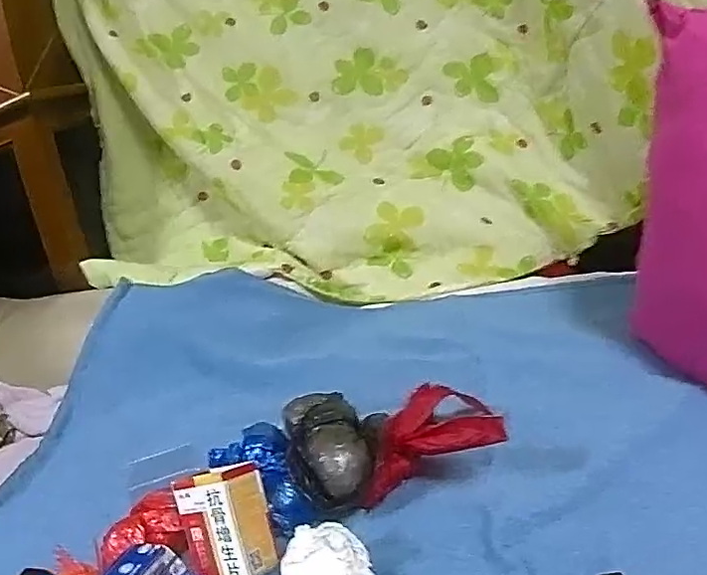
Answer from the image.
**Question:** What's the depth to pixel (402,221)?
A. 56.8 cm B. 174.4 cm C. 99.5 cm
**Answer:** C.

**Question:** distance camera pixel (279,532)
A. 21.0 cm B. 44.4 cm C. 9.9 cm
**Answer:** B.

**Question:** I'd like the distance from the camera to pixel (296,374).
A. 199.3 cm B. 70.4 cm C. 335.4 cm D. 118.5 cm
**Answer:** B.

